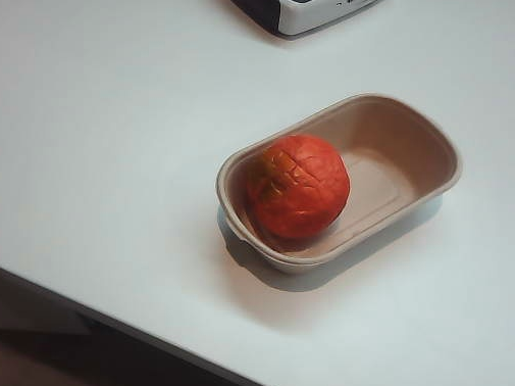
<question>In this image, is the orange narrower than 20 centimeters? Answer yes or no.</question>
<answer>yes</answer>
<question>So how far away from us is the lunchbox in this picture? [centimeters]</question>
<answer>38.5 centimeters</answer>
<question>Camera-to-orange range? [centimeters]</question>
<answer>31.0 centimeters</answer>
